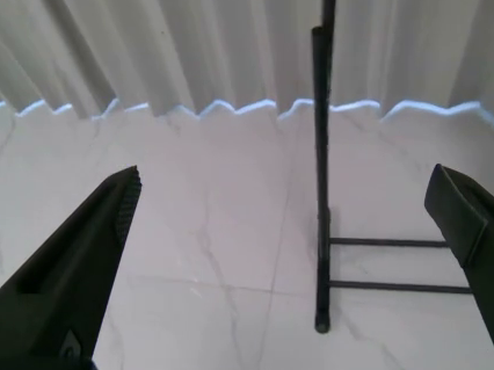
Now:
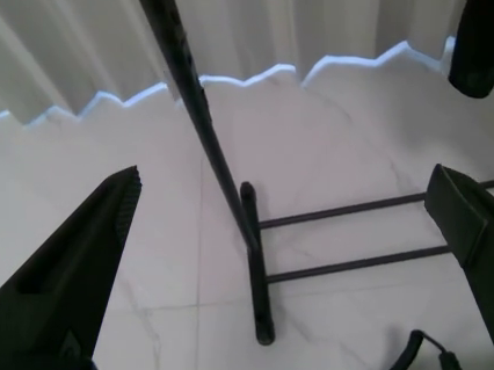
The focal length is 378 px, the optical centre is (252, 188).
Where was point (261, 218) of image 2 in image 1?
[332, 235]
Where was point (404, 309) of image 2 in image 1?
[440, 332]
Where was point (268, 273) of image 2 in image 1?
[332, 278]
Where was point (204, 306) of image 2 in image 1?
[277, 293]
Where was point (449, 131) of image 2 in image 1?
out of view
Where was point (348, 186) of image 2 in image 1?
[410, 224]
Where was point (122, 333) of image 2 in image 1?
[209, 299]
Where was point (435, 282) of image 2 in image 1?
[471, 317]
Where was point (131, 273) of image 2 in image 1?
[222, 255]
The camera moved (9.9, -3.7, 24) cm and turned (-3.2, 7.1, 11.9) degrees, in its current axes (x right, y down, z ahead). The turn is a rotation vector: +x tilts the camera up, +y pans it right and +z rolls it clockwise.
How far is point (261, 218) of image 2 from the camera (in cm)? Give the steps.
Same point in image 1: (332, 235)
Lens distortion: small
Corrected for the turn = (332, 235) rotated by (3.2, -7.1, -11.9) degrees = (290, 201)
Parallax in x = 290 - 261 = 29 px
Pixels from centre = 290 - 252 = 38 px
Depth = (focal length * move right - pixels from centre * move ahead) / parallax = (378 * 9.9 - 38 * 24) / 29 = (3742.2 - 912) / 29 = 2830.2 / 29 = 97.6 cm
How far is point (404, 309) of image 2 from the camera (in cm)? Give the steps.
Same point in image 1: (440, 332)
Lens distortion: small
Corrected for the turn = (440, 332) rotated by (3.2, -7.1, -11.9) degrees = (404, 267)
Parallax in y = 267 - 309 = -42 px
Pixels from centre = 267 - 188 = 79 px
Depth = (focal length * move down - pixels from centre * move ahead) / parallax = (378 * (-3.7) - 79 * 24) / (-42) = (-1398.6 - 1896) / (-42) = -3294.6 / (-42) = 78.4 cm
